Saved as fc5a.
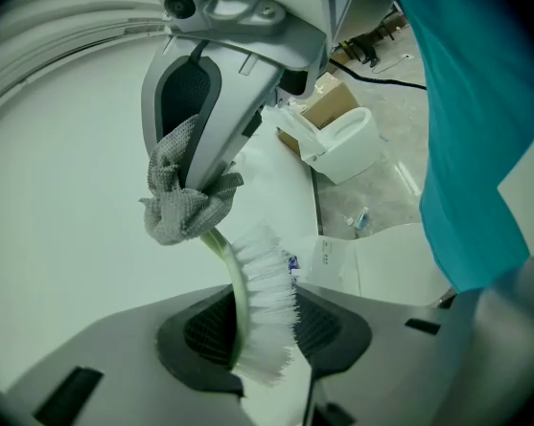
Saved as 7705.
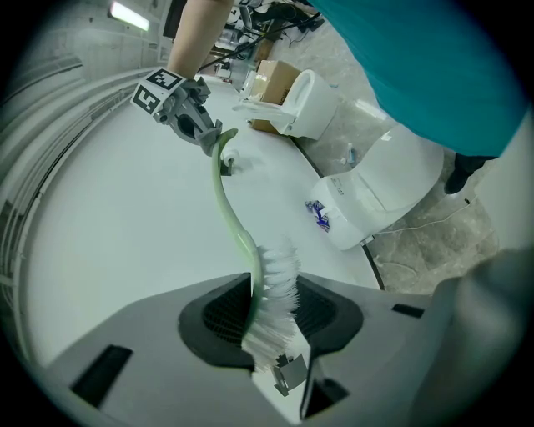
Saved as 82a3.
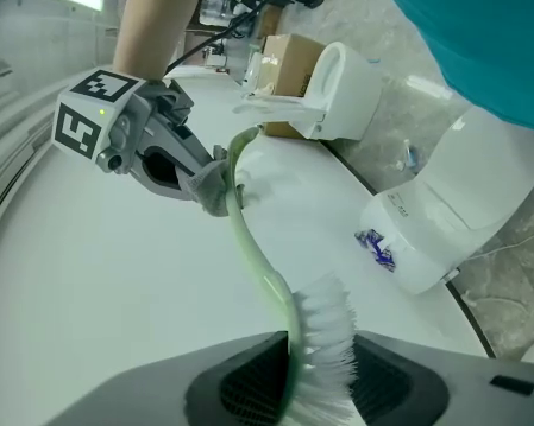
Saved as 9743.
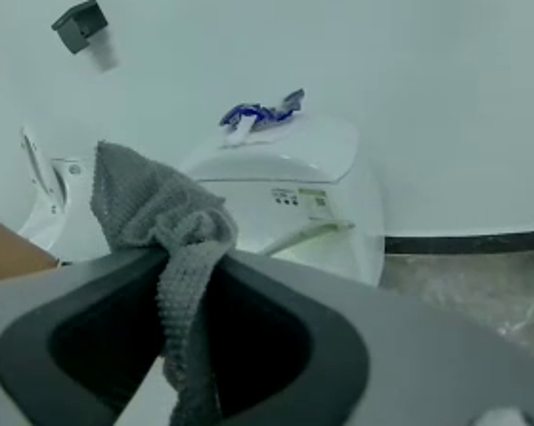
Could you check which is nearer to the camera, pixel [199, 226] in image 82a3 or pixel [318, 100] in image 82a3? pixel [199, 226] in image 82a3
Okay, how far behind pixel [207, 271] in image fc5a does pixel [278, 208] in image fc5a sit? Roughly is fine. 460 mm
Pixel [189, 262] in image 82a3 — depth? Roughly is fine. 626 mm
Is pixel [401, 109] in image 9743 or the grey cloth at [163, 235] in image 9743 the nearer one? the grey cloth at [163, 235] in image 9743
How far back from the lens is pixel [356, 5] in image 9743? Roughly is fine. 481 mm
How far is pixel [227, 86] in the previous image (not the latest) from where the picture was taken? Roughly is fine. 2767 mm
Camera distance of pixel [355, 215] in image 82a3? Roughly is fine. 952 mm
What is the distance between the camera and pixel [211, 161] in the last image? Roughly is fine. 557 mm
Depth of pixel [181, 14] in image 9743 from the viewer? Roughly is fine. 606 mm
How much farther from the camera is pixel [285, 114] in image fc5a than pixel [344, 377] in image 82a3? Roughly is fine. 864 mm
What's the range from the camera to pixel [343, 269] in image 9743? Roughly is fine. 568 mm
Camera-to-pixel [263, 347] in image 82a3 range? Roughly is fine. 84 mm
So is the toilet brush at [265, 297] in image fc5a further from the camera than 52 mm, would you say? yes
